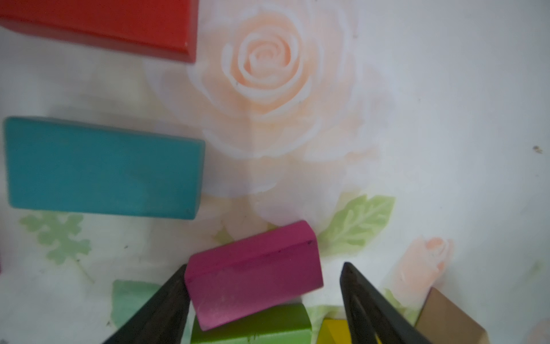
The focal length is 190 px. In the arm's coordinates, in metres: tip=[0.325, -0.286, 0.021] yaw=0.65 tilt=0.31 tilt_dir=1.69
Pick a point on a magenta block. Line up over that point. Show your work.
Magenta block: at (252, 277)
Going straight down, the gripper lands at: (269, 275)
Error right in the picture ≈ -0.008 m
Error up in the picture ≈ 0.004 m
Picture right, in the arm's axes = (cos(yaw), sin(yaw)) = (cos(0.65), sin(0.65)) = (0.796, 0.605)
Picture up, in the arm's axes = (-sin(yaw), cos(yaw)) = (-0.605, 0.796)
Move = error right × picture right + error up × picture up = -0.008 × (0.796, 0.605) + 0.004 × (-0.605, 0.796) = (-0.009, -0.002) m
Goal = tip + move = (0.325, -0.286) + (-0.009, -0.002) = (0.316, -0.288) m
Length of the move = √((-0.009)² + (-0.002)²) = 0.009 m
Lined up before the move (within 0.02 m)? 0.009 < 0.02, so yes
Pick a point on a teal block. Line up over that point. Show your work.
Teal block: at (104, 168)
Going straight down, the gripper lands at: (269, 275)
Error right in the picture ≈ -0.061 m
Error up in the picture ≈ 0.054 m
Picture right, in the arm's axes = (cos(yaw), sin(yaw)) = (cos(0.65), sin(0.65)) = (0.796, 0.605)
Picture up, in the arm's axes = (-sin(yaw), cos(yaw)) = (-0.605, 0.796)
Move = error right × picture right + error up × picture up = -0.061 × (0.796, 0.605) + 0.054 × (-0.605, 0.796) = (-0.081, 0.006) m
Goal = tip + move = (0.325, -0.286) + (-0.081, 0.006) = (0.244, -0.280) m
Length of the move = √((-0.081)² + 0.006²) = 0.081 m
Lined up before the move (within 0.02 m)? 0.081 ≥ 0.02, so no
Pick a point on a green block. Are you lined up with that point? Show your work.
Green block: at (252, 325)
Going straight down, the gripper lands at: (269, 275)
Error right in the picture ≈ -0.009 m
Error up in the picture ≈ -0.026 m
Picture right, in the arm's axes = (cos(yaw), sin(yaw)) = (cos(0.65), sin(0.65)) = (0.796, 0.605)
Picture up, in the arm's axes = (-sin(yaw), cos(yaw)) = (-0.605, 0.796)
Move = error right × picture right + error up × picture up = -0.009 × (0.796, 0.605) + (-0.026) × (-0.605, 0.796) = (0.009, -0.026) m
Goal = tip + move = (0.325, -0.286) + (0.009, -0.026) = (0.334, -0.312) m
Length of the move = √(0.009² + (-0.026)²) = 0.028 m
Lined up (within 0.02 m)? 0.028 ≥ 0.02, so no
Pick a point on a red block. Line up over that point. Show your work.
Red block: at (119, 27)
Going straight down, the gripper lands at: (269, 275)
Error right in the picture ≈ -0.050 m
Error up in the picture ≈ 0.098 m
Picture right, in the arm's axes = (cos(yaw), sin(yaw)) = (cos(0.65), sin(0.65)) = (0.796, 0.605)
Picture up, in the arm's axes = (-sin(yaw), cos(yaw)) = (-0.605, 0.796)
Move = error right × picture right + error up × picture up = -0.050 × (0.796, 0.605) + 0.098 × (-0.605, 0.796) = (-0.099, 0.048) m
Goal = tip + move = (0.325, -0.286) + (-0.099, 0.048) = (0.226, -0.238) m
Length of the move = √((-0.099)² + 0.048²) = 0.110 m
Lined up before the move (within 0.02 m)? 0.110 ≥ 0.02, so no
